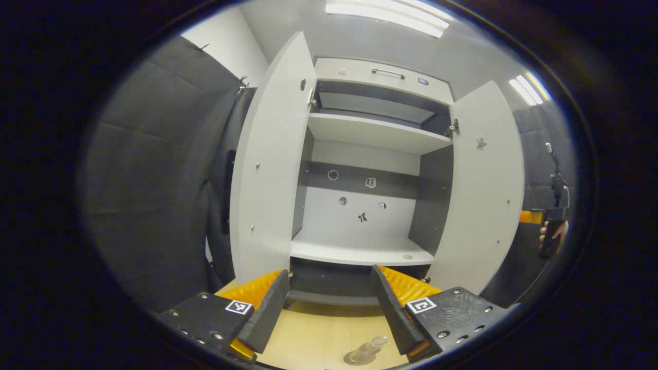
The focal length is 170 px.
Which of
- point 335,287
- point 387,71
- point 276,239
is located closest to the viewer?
point 276,239

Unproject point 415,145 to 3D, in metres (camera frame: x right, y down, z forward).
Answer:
(0.356, -0.195, 0.588)

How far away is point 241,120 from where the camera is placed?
0.954m

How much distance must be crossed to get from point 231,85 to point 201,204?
0.997m

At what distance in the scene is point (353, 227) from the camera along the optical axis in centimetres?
71.0

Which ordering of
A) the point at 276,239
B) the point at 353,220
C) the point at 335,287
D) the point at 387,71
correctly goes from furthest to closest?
the point at 353,220
the point at 335,287
the point at 387,71
the point at 276,239

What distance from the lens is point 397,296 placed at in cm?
8.1

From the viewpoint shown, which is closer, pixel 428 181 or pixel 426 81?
pixel 426 81

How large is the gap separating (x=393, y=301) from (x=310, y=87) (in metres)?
0.543

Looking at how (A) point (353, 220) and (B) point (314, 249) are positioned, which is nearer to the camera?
(B) point (314, 249)

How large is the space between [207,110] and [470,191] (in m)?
1.349

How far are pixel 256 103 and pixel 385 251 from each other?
0.602m

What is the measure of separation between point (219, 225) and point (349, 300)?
90.8cm

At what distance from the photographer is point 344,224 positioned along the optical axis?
2.334 feet

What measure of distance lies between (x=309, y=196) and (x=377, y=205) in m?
0.303

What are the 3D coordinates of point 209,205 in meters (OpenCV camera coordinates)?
(-0.768, 0.134, 0.857)

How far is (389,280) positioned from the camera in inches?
4.12

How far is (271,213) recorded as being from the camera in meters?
0.295

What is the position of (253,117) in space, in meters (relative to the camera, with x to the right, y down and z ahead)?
(-0.102, -0.108, 0.188)

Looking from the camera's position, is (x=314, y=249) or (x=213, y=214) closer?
(x=314, y=249)

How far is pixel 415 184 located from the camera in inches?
27.71

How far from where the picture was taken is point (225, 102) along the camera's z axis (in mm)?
853

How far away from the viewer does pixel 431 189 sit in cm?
57.2
